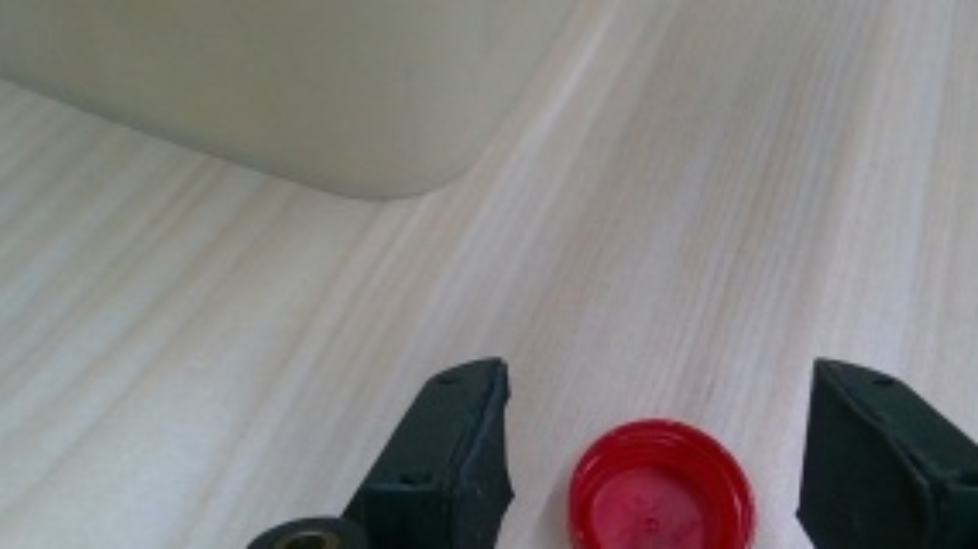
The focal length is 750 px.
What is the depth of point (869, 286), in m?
0.18
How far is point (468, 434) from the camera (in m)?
0.09
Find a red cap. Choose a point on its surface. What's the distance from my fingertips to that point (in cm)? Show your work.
Where the fingertips would meet: at (660, 434), depth: about 11.4 cm
Red cap: at (660, 495), depth: about 14.1 cm
Forward = object depth - fingertip depth = 14.1 - 11.4 = 2.7 cm
Right of the fingertips: about 0.2 cm
Down from the fingertips: about 1.3 cm
Total distance = sqrt(forward^2 + right^2 + down^2) = sqrt(2.7^2 + 0.2^2 + 1.3^2) = 3.0 cm
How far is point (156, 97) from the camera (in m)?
0.16
